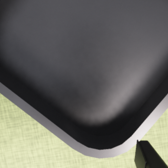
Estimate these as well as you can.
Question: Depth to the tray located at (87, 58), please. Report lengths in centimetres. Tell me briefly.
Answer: Relative to the camera, the tray located at (87, 58) sits at a depth of 18.6 cm.

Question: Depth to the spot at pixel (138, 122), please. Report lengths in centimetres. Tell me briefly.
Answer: Relative to the camera, the spot at pixel (138, 122) sits at a depth of 16.7 cm.

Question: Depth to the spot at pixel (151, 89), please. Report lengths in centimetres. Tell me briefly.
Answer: Relative to the camera, the spot at pixel (151, 89) sits at a depth of 18.5 cm.

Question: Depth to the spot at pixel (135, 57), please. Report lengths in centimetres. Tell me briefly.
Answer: Relative to the camera, the spot at pixel (135, 57) sits at a depth of 18.3 cm.

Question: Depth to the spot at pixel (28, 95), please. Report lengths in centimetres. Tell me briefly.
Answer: Relative to the camera, the spot at pixel (28, 95) sits at a depth of 17.8 cm.

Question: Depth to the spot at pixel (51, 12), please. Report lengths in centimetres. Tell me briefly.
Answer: Relative to the camera, the spot at pixel (51, 12) sits at a depth of 18.3 cm.

